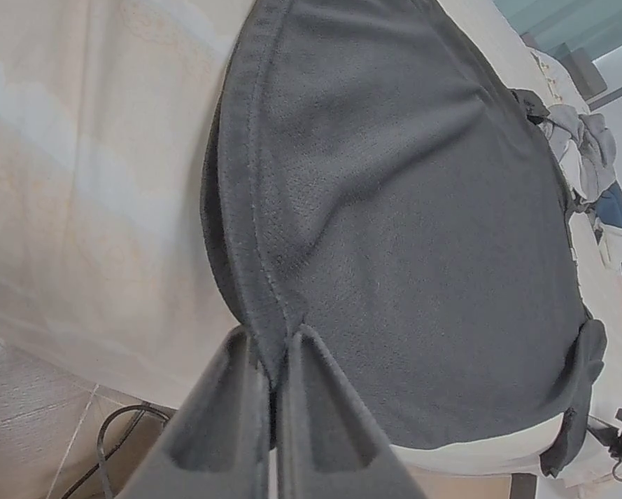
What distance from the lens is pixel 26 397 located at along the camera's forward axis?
0.365 meters

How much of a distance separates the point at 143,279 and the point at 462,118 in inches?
10.59

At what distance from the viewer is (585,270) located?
0.619m

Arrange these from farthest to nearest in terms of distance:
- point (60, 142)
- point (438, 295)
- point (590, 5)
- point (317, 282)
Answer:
point (590, 5)
point (438, 295)
point (317, 282)
point (60, 142)

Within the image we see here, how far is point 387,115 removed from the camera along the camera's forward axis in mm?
193

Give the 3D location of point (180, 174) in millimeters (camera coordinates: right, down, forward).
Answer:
(-41, -23, 108)

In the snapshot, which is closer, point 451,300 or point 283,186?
point 283,186

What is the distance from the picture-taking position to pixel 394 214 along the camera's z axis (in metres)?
0.185

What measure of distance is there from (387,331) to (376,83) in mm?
133

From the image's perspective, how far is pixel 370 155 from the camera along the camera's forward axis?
0.173 m

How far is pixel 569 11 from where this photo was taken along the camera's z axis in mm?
1375

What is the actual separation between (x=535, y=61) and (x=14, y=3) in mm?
1716

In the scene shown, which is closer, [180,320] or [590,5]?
[180,320]

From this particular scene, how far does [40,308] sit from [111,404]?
1.329 feet

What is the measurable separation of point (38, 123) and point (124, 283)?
5.4cm

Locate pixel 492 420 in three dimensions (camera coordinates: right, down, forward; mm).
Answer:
(122, 120, 236)

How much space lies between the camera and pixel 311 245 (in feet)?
0.457

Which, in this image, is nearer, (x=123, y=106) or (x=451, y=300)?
(x=123, y=106)

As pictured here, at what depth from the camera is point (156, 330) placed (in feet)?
0.397

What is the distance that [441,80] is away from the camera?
266 mm

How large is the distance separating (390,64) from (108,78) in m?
0.181

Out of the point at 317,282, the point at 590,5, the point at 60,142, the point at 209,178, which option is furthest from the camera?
the point at 590,5

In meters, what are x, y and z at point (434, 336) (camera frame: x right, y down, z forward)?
(0.065, 0.047, 0.194)
